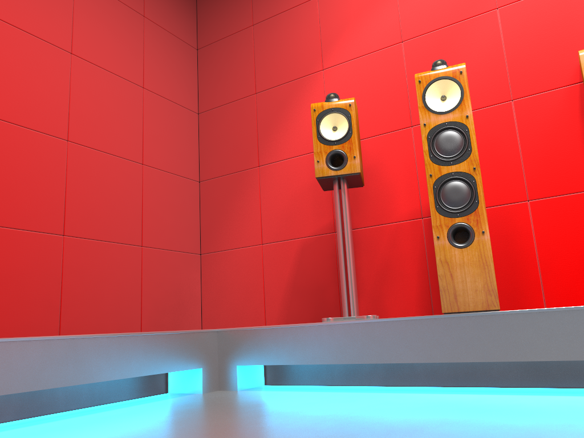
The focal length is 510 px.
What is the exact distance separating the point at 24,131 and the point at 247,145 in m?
1.31

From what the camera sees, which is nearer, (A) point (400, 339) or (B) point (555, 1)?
(A) point (400, 339)

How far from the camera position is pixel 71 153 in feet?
8.61

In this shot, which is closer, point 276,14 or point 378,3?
point 378,3

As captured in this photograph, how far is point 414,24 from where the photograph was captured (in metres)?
2.77

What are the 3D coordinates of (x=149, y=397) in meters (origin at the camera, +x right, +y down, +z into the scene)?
(-0.56, 0.71, 2.00)

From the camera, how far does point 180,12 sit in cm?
357

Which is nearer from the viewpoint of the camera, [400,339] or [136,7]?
[400,339]

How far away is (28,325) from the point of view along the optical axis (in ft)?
7.52

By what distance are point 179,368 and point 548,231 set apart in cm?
170

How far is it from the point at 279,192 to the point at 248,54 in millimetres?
1013

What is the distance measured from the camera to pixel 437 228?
6.43 feet

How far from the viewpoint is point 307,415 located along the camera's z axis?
4.55 feet

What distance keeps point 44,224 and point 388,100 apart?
1885 millimetres

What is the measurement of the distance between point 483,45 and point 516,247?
103 cm

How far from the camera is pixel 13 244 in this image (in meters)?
2.29

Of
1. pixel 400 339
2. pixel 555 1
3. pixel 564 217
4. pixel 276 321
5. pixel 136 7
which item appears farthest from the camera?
pixel 136 7

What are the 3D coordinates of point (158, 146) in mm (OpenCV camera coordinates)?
(-836, -453, 3177)

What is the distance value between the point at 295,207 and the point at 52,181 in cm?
131

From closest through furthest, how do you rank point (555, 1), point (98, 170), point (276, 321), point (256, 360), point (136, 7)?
1. point (256, 360)
2. point (555, 1)
3. point (98, 170)
4. point (276, 321)
5. point (136, 7)

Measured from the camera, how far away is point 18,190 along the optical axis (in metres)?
2.35

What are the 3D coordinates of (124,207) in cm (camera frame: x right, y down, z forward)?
(-95, -6, 286)

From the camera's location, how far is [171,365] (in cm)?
192
